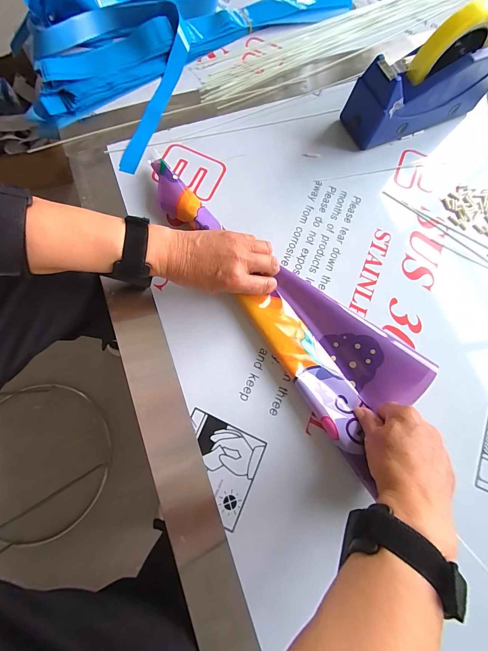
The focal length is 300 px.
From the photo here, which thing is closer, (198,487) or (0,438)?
(198,487)

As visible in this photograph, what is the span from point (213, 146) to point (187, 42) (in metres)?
0.18

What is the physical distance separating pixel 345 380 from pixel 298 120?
0.38m

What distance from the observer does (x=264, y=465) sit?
34.4 cm

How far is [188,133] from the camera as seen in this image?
1.356ft

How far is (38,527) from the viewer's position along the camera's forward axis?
745 mm

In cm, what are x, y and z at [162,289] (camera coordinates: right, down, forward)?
(-10.3, -4.7, 37.2)

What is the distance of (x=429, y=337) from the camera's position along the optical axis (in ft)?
1.24

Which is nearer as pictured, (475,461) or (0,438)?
(475,461)

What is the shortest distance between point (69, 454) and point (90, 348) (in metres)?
0.26

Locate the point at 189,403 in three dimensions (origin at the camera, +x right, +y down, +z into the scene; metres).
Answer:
(-0.063, 0.086, 0.351)

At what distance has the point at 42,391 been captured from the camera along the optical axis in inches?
31.10

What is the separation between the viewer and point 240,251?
30.3 centimetres

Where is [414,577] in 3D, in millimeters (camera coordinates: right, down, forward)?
(102, 149, 197)

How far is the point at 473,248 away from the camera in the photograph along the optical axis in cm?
40.3

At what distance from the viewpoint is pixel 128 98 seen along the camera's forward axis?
1.378 ft

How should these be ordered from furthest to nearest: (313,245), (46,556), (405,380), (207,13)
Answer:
(46,556)
(207,13)
(313,245)
(405,380)

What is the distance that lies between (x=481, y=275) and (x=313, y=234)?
22.6 cm

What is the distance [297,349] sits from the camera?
1.146 feet

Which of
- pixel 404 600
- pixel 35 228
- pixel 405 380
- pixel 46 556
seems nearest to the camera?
pixel 404 600

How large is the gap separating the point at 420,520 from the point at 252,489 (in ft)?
0.56

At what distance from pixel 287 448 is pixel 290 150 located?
39.6cm

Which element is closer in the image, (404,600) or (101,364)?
(404,600)
